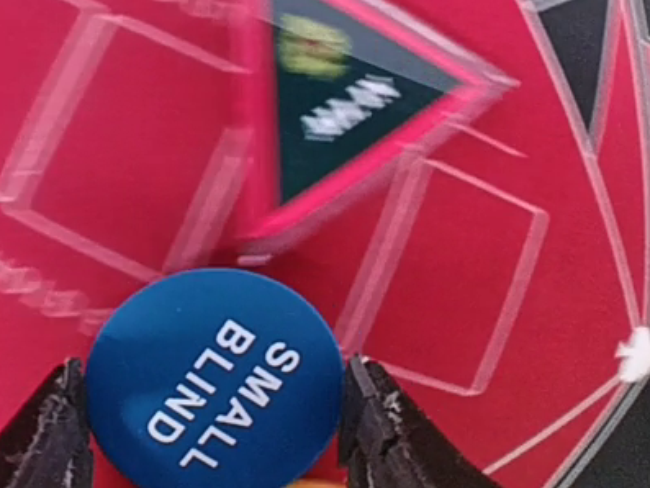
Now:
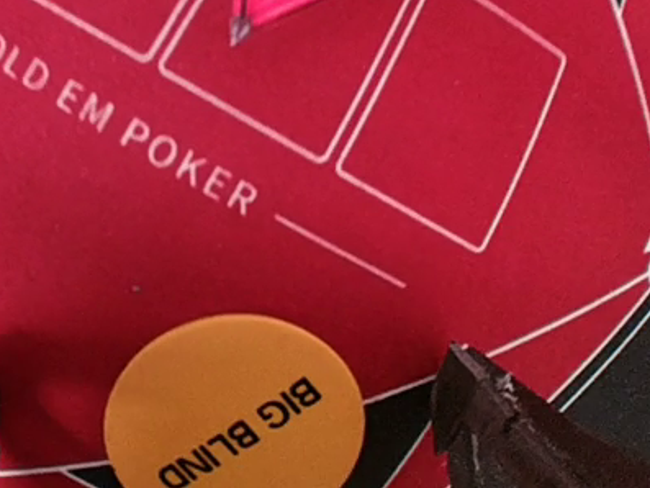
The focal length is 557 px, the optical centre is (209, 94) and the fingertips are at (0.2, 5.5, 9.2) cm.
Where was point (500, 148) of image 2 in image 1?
[487, 305]
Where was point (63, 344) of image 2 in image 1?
out of view
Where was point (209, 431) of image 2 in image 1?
out of view
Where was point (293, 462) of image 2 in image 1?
out of view
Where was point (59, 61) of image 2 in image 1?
[82, 291]
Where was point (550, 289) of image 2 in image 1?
[536, 408]
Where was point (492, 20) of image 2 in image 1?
[476, 194]
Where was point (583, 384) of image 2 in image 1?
[570, 475]
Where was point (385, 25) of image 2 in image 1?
[380, 217]
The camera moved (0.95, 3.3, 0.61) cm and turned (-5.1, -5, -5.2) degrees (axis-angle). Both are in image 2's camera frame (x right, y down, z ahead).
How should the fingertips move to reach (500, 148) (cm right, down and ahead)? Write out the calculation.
Match in image 1: (487, 305)
Lens distortion: too large to triangulate
Depth ≈ 9.9 cm
Right of the camera ≈ 5.7 cm
Down from the camera ≈ 1.1 cm
Offset = (right, down, depth) - fingertips = (5.7, 1.1, 9.9) - (0.2, 5.5, 9.2) = (5.5, -4.4, 0.7) cm
Between the fingers? no
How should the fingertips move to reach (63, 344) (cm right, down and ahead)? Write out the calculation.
Match in image 1: out of view, so can't triangulate
Depth ≈ 9.4 cm
Right of the camera ≈ -2.7 cm
Down from the camera ≈ 4.7 cm
Offset = (right, down, depth) - fingertips = (-2.7, 4.7, 9.4) - (0.2, 5.5, 9.2) = (-2.9, -0.8, 0.2) cm
Between the fingers? maybe
